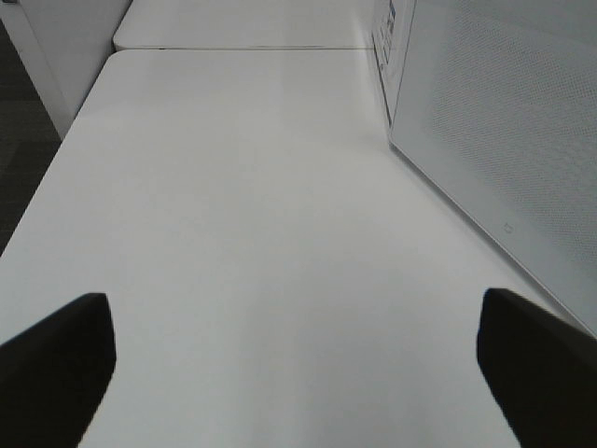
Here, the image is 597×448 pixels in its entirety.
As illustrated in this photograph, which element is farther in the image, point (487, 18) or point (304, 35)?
point (304, 35)

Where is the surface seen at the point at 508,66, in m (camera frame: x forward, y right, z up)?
(0.342, 0.156, 0.101)

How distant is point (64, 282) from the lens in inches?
15.93

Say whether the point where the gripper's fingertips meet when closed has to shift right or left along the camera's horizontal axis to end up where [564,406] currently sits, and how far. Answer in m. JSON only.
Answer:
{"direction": "right", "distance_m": 0.051}

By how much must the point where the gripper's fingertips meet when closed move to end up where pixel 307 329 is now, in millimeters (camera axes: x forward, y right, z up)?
(252, 9, -70)

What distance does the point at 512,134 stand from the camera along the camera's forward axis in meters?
0.36

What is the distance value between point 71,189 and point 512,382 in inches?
18.88

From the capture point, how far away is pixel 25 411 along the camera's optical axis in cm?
8.4

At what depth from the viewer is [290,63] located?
2.186ft

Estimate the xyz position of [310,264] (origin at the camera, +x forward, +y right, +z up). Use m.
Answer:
(0.418, 0.012, -0.055)

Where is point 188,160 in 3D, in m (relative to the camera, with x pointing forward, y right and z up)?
(0.521, -0.122, 0.049)

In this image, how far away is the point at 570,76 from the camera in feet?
0.98

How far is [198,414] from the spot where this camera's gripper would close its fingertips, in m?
0.25

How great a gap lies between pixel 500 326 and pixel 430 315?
0.29 meters

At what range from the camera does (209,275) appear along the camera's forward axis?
0.41 metres

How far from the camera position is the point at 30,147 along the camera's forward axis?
5.388 feet

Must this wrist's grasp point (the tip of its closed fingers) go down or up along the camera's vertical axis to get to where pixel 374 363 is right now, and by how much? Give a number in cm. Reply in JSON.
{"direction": "down", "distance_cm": 9.0}

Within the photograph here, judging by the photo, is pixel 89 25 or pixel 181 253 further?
pixel 89 25

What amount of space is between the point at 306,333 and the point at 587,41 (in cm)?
27.8

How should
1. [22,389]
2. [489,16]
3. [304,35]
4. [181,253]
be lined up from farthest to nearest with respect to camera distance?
[304,35] > [181,253] > [489,16] > [22,389]

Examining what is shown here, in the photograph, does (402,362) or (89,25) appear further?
(89,25)

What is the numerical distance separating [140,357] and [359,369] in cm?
16.8

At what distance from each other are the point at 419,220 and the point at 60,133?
0.46 m

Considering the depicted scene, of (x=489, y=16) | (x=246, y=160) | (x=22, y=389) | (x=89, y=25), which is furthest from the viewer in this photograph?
(x=89, y=25)

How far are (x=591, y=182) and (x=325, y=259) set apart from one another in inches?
8.44

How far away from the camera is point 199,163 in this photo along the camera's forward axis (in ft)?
1.69

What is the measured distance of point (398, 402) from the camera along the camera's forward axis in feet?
1.09
